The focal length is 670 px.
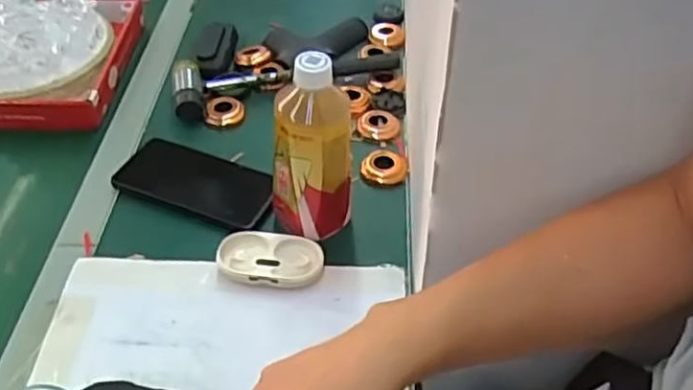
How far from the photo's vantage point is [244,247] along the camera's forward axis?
0.618 metres

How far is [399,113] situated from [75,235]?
37.4cm

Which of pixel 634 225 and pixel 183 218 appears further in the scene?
pixel 183 218

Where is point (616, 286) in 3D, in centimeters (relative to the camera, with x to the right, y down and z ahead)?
(15.4, 5.3, 38.4)

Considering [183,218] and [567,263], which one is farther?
[183,218]

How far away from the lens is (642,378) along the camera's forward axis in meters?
0.448

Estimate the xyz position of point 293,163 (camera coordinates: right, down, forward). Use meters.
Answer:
(-0.045, -0.027, 0.580)

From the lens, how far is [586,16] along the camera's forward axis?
14.65 inches

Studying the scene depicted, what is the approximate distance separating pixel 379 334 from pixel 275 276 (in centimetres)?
22.5

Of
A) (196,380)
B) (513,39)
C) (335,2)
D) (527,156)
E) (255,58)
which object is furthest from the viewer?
(335,2)

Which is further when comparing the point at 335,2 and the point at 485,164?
the point at 335,2

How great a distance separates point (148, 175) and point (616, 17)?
0.480 metres

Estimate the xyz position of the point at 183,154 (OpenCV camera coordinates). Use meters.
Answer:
(-0.174, -0.043, 0.719)

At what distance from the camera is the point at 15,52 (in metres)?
0.749

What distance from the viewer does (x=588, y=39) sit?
379 millimetres

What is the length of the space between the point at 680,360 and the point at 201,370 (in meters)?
0.360

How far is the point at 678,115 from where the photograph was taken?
0.398 meters

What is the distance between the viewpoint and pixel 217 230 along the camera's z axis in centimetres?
65.2

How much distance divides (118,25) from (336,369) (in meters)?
0.675

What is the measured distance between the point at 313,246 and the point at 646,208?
1.021ft

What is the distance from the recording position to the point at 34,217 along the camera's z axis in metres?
0.677

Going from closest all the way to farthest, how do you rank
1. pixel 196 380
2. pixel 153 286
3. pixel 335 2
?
pixel 196 380 → pixel 153 286 → pixel 335 2

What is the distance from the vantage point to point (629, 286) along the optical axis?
383 millimetres
